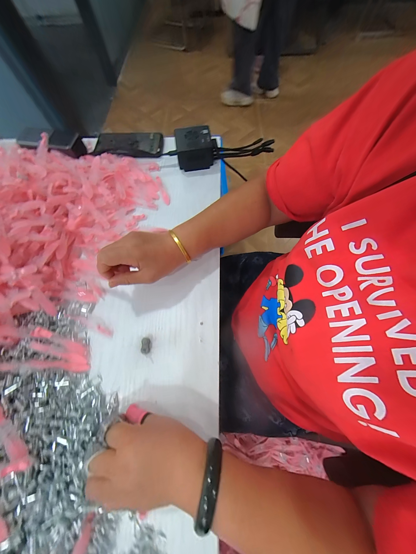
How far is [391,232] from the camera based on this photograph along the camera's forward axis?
180 mm

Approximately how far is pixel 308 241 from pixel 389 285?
0.317 feet

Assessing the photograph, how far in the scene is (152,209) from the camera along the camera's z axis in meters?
0.403

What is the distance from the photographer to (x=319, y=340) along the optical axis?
0.751 ft

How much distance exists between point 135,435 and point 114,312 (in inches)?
7.03

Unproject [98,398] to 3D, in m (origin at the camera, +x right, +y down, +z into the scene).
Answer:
(-0.157, 0.175, 0.280)

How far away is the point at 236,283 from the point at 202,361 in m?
0.230

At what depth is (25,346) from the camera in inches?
11.12

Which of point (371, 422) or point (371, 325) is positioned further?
point (371, 325)

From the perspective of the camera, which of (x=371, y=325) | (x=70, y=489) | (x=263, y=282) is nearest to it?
(x=371, y=325)

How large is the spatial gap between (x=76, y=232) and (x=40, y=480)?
13.63 inches

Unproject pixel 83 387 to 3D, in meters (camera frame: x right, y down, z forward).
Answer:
(-0.183, 0.162, 0.286)

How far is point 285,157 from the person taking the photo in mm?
291

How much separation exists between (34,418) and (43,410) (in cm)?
1.1

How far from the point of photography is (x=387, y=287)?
18.5 centimetres

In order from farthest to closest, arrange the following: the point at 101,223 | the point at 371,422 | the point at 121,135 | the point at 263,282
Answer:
the point at 121,135
the point at 263,282
the point at 101,223
the point at 371,422

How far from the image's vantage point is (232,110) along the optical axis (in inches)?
65.49

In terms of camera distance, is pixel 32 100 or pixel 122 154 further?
pixel 32 100

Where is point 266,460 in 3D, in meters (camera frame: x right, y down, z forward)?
(0.172, 0.537, 0.567)

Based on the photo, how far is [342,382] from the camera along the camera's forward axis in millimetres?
195

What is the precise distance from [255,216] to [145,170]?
278mm

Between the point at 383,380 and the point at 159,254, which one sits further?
the point at 159,254

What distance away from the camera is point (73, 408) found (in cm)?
27.0
